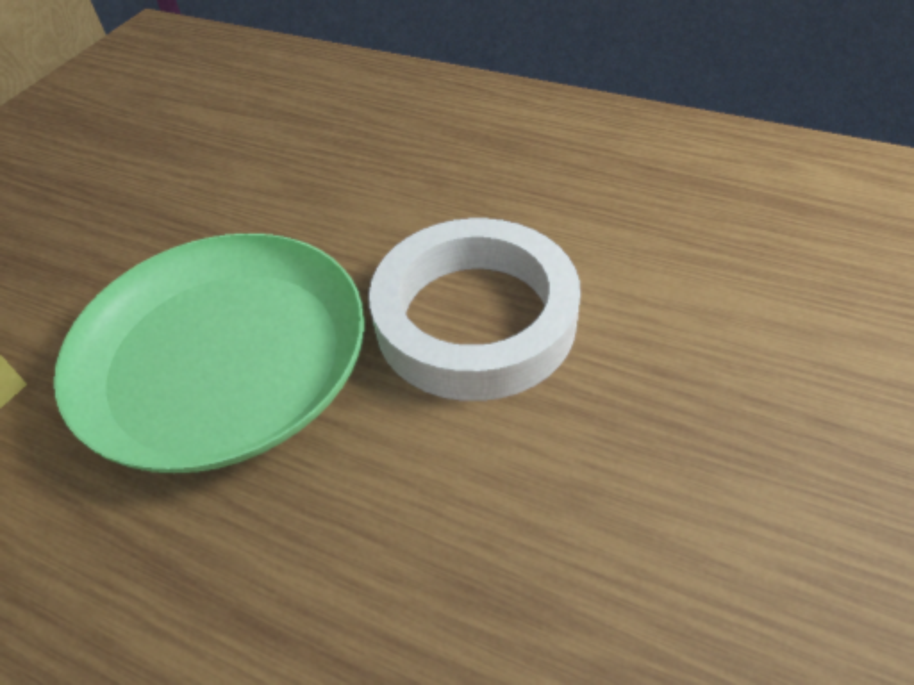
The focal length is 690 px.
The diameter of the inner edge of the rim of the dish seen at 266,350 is 0.15 m.
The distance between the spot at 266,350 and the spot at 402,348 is 0.08 m.
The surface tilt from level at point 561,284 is 0 degrees.
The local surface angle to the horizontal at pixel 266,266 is 32 degrees.
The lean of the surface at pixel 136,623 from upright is 90 degrees.
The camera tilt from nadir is 40 degrees.
